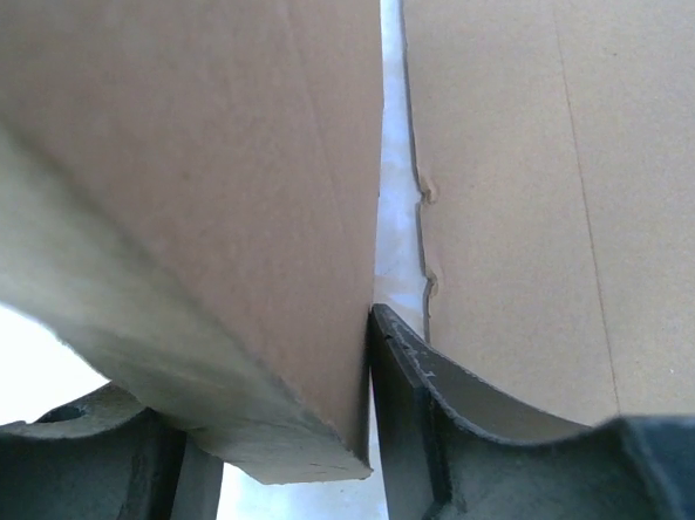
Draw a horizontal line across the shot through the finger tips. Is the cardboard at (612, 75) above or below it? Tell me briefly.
In the shot, the cardboard at (612, 75) is above the finger tips.
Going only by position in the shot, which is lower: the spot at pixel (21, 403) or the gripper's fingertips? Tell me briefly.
In the shot, the spot at pixel (21, 403) appears lower than the gripper's fingertips.
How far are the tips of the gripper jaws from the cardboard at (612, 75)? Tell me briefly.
Something like 15.2 centimeters.
